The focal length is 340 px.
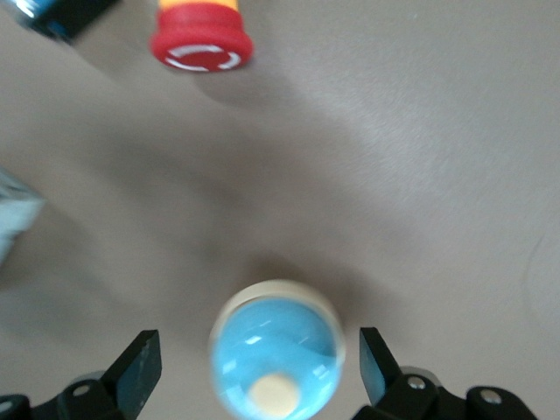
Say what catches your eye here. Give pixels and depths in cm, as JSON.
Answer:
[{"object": "blue bell", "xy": [276, 355], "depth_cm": 13.4}]

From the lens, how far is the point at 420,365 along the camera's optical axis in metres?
0.171

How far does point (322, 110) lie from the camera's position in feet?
0.485

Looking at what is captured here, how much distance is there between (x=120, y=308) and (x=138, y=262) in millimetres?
28

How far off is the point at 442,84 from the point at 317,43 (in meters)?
0.056

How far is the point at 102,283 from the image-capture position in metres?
0.171

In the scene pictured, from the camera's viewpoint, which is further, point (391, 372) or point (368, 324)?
point (368, 324)

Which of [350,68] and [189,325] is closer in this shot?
[350,68]

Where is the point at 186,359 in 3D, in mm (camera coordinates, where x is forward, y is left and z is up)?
(178, 50, -78)

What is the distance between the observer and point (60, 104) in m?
0.153

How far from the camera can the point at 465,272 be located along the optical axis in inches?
6.28

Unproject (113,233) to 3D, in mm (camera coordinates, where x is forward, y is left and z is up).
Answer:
(165, 83, -11)

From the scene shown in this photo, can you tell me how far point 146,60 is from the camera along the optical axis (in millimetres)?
147

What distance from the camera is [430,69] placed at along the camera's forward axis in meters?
0.142

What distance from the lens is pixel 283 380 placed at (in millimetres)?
132

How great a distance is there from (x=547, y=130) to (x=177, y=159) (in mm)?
163

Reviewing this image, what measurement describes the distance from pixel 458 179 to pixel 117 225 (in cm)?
16.1

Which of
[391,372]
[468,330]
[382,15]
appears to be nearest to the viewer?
[391,372]
